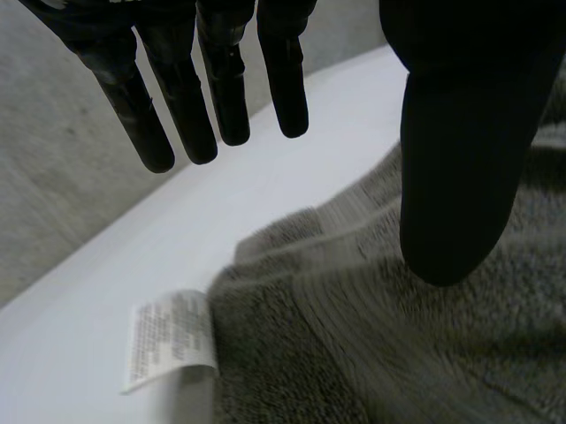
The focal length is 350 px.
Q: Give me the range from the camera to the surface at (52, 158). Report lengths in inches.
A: 20.5 inches
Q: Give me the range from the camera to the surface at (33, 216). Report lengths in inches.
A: 19.9 inches
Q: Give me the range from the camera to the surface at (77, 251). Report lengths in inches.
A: 21.3 inches
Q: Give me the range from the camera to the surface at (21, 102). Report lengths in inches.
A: 19.4 inches
